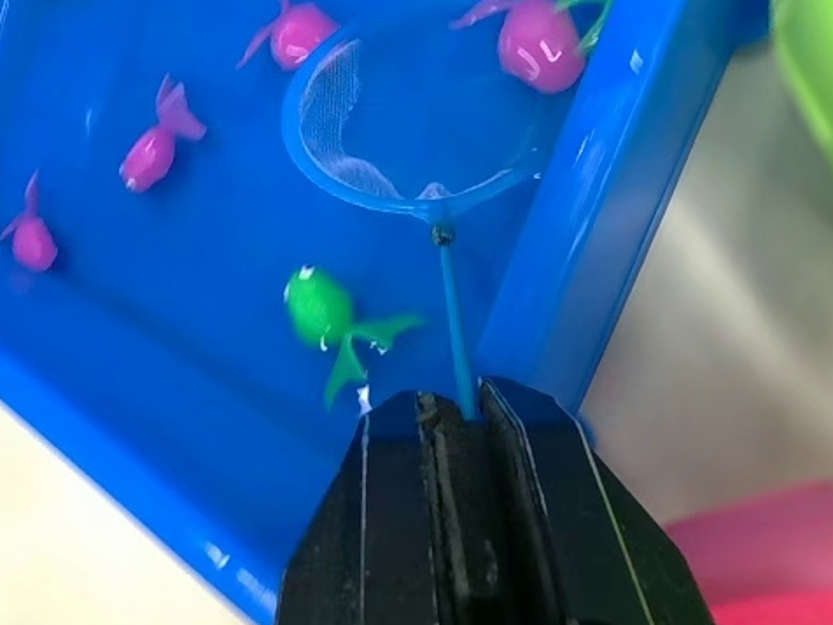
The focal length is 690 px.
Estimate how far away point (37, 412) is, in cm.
15.3
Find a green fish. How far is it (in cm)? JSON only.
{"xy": [319, 307], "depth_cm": 18.0}
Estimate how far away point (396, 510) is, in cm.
6.5
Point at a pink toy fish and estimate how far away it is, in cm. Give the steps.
Pixel: (147, 161)
Edge pixels: (142, 192), (186, 102)
Size in pixels = √((186 - 142)² + (192 - 102)²) = 100 px
Real size ≈ 3.3 cm
Depth = focal length × real size / size in pixels = 690 × 3.3 / 100 = 22.8 cm
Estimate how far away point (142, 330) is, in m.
0.22
